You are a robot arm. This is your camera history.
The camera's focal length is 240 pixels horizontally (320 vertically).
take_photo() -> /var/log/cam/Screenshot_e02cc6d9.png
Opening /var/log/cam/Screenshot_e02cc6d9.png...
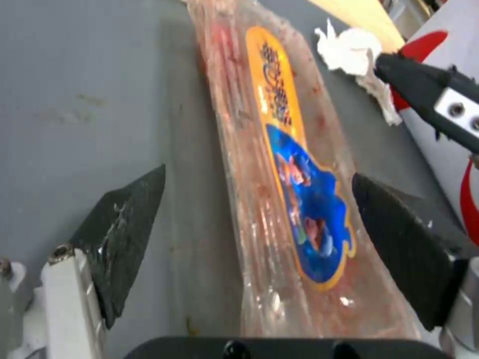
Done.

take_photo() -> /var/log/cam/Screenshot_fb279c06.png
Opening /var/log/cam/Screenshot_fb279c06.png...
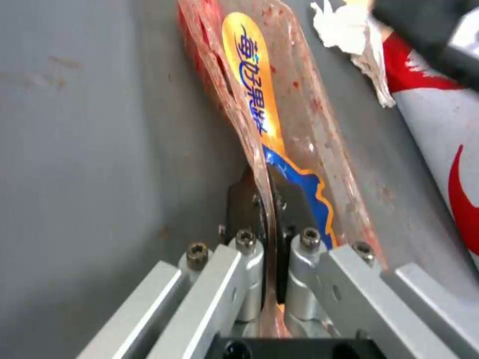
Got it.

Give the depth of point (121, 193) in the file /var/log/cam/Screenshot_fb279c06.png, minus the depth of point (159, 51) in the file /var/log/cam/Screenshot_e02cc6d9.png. -6.1 cm
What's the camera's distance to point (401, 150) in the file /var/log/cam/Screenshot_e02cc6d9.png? 30.2 cm
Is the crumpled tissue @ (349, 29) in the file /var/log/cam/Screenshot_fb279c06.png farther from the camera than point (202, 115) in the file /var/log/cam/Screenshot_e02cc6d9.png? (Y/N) Y
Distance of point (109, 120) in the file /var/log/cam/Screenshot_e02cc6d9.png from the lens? 13.2 cm
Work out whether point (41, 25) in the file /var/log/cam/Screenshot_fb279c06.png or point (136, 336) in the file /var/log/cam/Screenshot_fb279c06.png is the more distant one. point (41, 25) in the file /var/log/cam/Screenshot_fb279c06.png
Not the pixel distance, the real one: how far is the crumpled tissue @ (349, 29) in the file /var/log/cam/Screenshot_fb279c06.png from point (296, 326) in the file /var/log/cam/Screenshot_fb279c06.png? 27.7 cm
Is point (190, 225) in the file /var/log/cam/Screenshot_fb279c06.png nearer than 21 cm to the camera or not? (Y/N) Y
